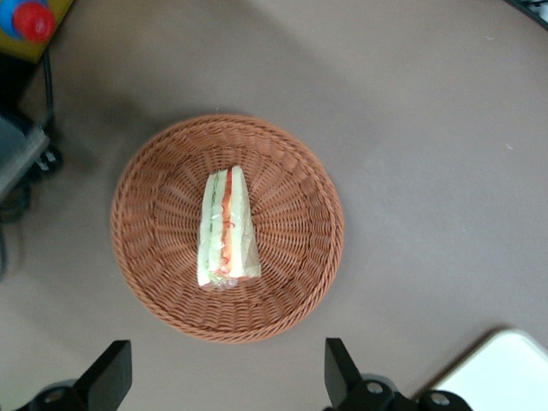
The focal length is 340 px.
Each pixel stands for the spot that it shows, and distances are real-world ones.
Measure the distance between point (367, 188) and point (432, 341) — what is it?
24.7 centimetres

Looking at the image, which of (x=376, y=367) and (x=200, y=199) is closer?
(x=200, y=199)

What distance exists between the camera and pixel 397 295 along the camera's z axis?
48.0 cm

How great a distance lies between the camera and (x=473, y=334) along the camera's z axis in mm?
483

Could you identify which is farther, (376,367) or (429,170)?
(376,367)

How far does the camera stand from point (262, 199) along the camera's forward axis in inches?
17.60

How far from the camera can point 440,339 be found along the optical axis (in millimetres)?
487

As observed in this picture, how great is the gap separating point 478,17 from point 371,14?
0.437 feet

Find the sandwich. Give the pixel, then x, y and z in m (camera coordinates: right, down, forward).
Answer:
(227, 228), at (-0.052, 0.025, 0.375)

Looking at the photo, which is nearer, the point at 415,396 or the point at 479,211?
the point at 479,211

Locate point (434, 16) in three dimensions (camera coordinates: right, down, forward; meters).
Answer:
(0.201, -0.237, 0.421)

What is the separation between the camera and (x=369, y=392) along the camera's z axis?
0.329 ft

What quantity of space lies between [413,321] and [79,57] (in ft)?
1.93

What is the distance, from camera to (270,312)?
1.484 ft

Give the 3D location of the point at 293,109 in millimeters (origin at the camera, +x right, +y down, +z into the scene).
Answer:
(26, -126, 446)

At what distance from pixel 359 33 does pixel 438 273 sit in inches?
13.41

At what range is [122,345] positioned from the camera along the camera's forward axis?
134mm

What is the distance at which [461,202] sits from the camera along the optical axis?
45.5 centimetres
